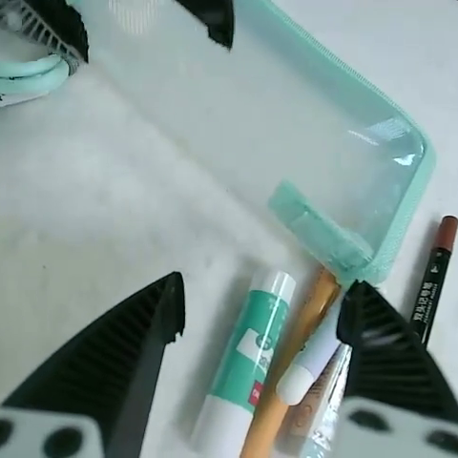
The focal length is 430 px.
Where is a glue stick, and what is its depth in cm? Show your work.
Pixel: (245, 361)
Edges: (222, 357), (266, 372)
Span in the image = √((266 − 222)² + (372 − 357)²) = 46 px
Real span ≈ 1.9 cm
Distance = focal length × real span ÷ span in the image = 430 × 1.9 ÷ 46 = 17.8 cm
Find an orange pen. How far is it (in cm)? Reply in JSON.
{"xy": [272, 395], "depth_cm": 18.2}
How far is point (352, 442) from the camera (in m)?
0.072
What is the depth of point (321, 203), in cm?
23.5
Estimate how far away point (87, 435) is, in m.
0.072
